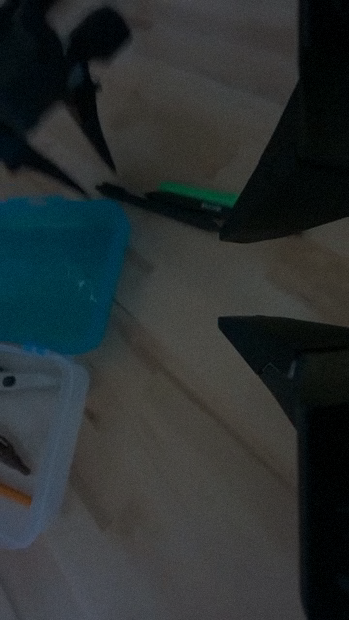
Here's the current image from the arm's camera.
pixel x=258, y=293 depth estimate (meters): 0.236
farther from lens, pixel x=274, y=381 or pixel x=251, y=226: pixel x=251, y=226
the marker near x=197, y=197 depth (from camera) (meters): 0.268
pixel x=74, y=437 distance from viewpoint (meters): 0.263
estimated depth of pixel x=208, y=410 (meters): 0.234
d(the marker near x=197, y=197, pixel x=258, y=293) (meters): 0.099
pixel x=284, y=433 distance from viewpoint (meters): 0.211
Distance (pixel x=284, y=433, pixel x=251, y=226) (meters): 0.172
